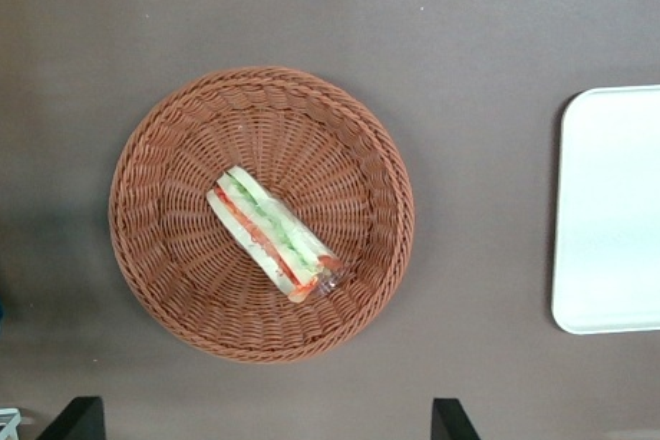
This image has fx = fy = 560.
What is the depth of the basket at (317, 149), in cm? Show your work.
True span: about 29.0 cm
Edges: (109, 214), (412, 214)
Apparent span = 412 - 109 = 303 px
Distance = focal length * true span / apparent span = 560 * 29.0 / 303 = 53.6 cm
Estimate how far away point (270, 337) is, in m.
0.584
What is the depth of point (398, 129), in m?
0.568
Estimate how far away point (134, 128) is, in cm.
56.8
